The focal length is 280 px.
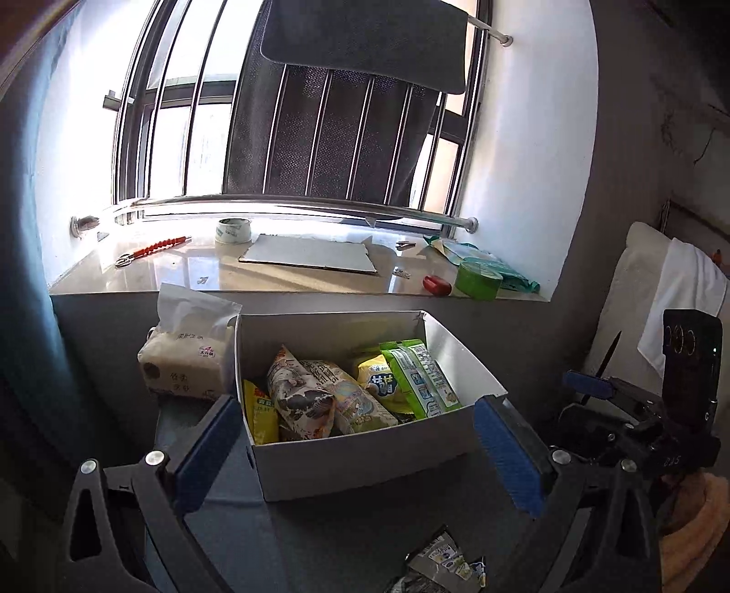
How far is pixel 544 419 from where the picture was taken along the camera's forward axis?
3.413 ft

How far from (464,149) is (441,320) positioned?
729 millimetres

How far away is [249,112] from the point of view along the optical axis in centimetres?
58.3

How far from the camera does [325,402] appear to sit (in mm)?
259

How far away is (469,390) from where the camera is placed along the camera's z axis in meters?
0.350

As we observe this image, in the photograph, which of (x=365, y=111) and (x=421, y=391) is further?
(x=365, y=111)

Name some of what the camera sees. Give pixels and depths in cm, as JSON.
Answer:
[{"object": "stone windowsill", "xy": [291, 278], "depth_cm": 47.4}, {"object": "dark grey counter", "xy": [346, 538], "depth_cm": 22.2}]

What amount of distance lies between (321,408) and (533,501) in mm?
224

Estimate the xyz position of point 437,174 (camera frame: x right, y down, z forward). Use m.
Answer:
(0.283, -0.512, 0.896)

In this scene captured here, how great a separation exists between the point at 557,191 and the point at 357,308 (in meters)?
0.661

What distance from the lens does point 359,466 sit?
0.247 meters

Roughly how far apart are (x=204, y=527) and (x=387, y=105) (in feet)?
3.285

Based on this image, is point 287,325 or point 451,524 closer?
point 451,524

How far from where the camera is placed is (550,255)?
0.640 meters

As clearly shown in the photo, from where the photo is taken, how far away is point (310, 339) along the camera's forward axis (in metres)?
0.393

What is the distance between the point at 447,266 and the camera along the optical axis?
711 millimetres

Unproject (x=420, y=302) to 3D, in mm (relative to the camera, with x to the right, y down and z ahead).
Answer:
(114, -26, 511)

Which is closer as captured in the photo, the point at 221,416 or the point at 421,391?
the point at 221,416
